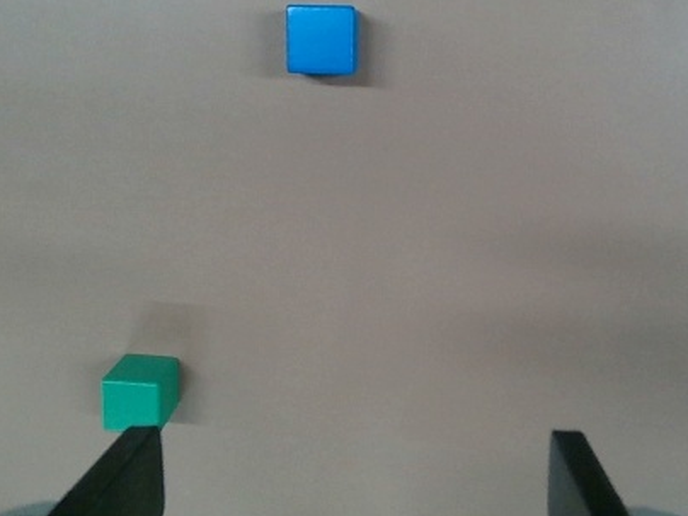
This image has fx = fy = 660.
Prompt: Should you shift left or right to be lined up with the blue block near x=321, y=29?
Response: The blue block near x=321, y=29? left.

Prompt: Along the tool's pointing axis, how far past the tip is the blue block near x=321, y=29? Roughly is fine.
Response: Approximately 361 mm.

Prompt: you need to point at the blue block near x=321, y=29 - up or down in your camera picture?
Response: Move up in the image.

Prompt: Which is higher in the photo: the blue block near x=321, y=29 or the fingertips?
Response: The blue block near x=321, y=29 is higher in the photo.

